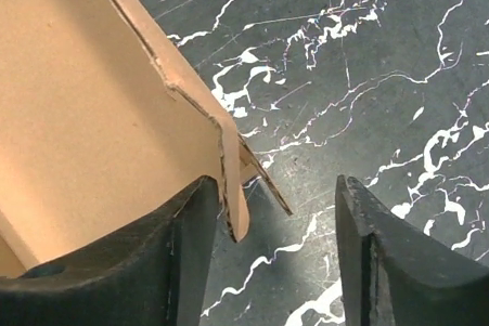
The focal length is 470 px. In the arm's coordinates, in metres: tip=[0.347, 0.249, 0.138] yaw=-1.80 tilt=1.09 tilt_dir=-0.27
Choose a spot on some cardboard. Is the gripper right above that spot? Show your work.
Cardboard: pixel (59, 120)
Going straight down, the gripper lands at: (263, 207)
Gap right in the picture ≈ -0.115 m
Gap up in the picture ≈ 0.048 m
Picture right, in the arm's axes = (cos(yaw), sin(yaw)) = (cos(-1.80), sin(-1.80)) = (-0.227, -0.974)
Picture up, in the arm's axes = (-sin(yaw), cos(yaw)) = (0.974, -0.227)
Move = gap right × picture right + gap up × picture up = -0.115 × (-0.227, -0.974) + 0.048 × (0.974, -0.227) = (0.073, 0.101) m
New position = tip + move = (0.347, 0.249) + (0.073, 0.101) = (0.420, 0.350) m
Distance to move = √(0.073² + 0.101²) = 0.125 m
Lined up (within 0.02 m)? 0.125 ≥ 0.02, so no
